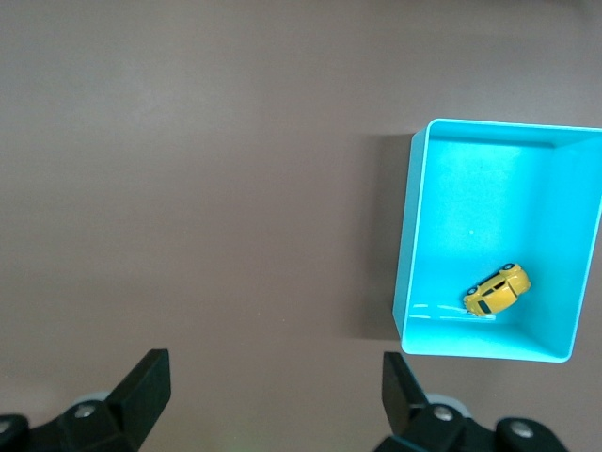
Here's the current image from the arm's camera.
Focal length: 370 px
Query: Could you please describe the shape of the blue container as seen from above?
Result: The blue container is roughly rectangular with rounded corners.
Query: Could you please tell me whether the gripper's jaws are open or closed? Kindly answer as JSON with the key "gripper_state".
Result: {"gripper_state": "open"}
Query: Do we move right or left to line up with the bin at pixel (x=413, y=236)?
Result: right
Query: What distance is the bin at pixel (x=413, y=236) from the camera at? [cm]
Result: 49.3
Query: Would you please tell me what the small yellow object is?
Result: It is a toy car.
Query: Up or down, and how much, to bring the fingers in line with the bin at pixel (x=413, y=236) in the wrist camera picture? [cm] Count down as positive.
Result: -0.9
